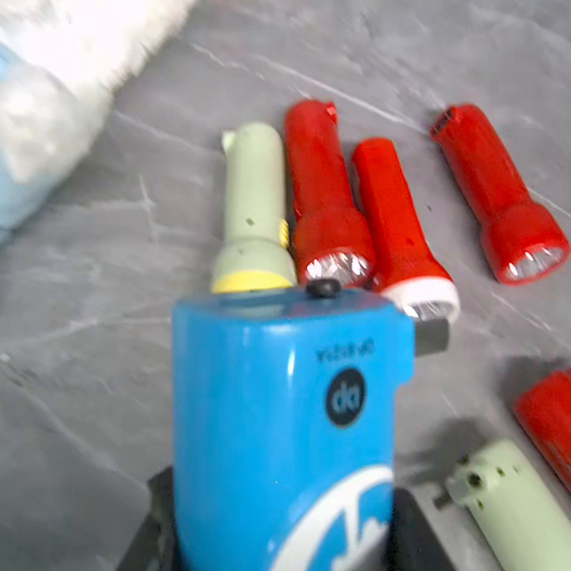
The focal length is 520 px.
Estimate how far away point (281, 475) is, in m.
0.072
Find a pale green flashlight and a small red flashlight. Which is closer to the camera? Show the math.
Pale green flashlight: pixel (253, 263), depth ≈ 26.4 cm
Small red flashlight: pixel (525, 247), depth ≈ 30.4 cm
Compare the depths: 26.4 < 30.4
Answer: pale green flashlight
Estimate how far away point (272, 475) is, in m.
0.072
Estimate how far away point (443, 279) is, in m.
0.272
